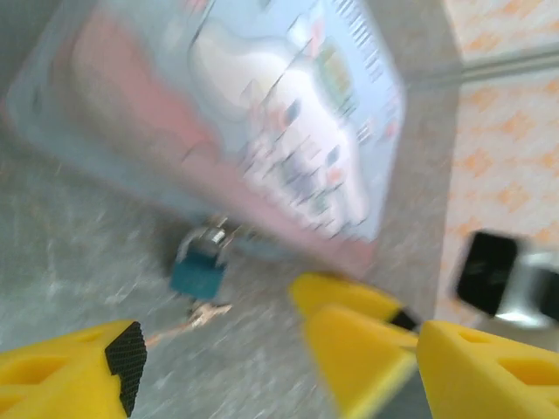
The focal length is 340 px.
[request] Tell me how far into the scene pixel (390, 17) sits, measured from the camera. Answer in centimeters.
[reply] 39.2 centimetres
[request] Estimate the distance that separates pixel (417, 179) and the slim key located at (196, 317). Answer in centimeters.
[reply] 40.4 centimetres
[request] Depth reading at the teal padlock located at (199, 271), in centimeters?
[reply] 16.9 centimetres
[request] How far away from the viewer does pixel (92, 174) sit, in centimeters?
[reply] 14.9 centimetres
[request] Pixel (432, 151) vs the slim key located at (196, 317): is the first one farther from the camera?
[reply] yes
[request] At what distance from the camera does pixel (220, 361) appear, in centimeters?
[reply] 21.3 centimetres
